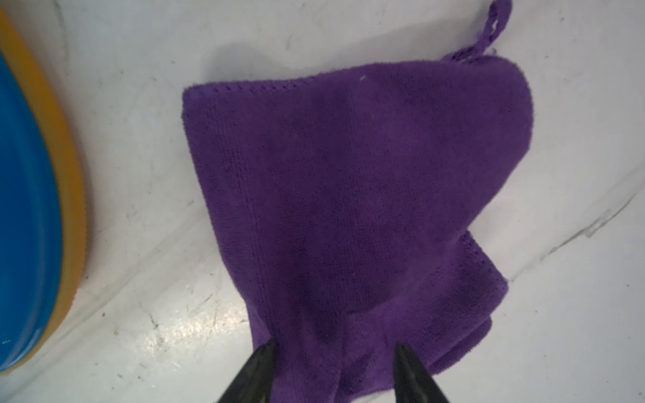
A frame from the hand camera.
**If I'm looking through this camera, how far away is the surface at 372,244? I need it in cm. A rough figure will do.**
10 centimetres

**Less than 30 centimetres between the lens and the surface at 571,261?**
Yes

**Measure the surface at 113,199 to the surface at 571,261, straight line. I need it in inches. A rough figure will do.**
9 inches

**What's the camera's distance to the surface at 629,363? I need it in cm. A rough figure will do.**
17 centimetres

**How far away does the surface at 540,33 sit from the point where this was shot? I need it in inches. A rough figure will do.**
5 inches

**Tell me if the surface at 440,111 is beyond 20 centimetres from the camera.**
No

